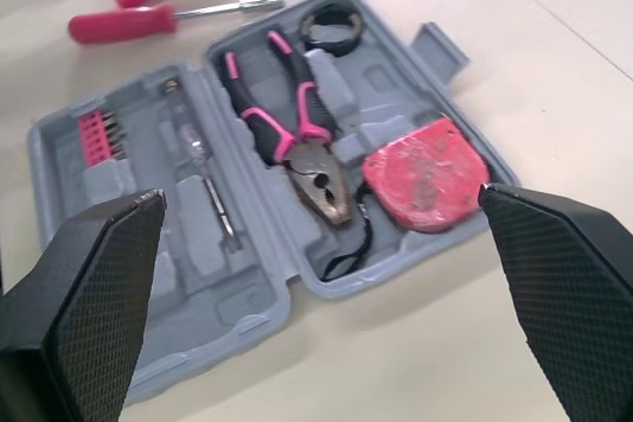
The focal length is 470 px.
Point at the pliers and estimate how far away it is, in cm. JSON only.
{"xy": [312, 166], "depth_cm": 25.7}
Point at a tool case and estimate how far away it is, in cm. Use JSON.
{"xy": [219, 301], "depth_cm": 24.5}
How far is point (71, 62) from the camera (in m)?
0.400
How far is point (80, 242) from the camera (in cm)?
7.0
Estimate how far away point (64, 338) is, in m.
0.057
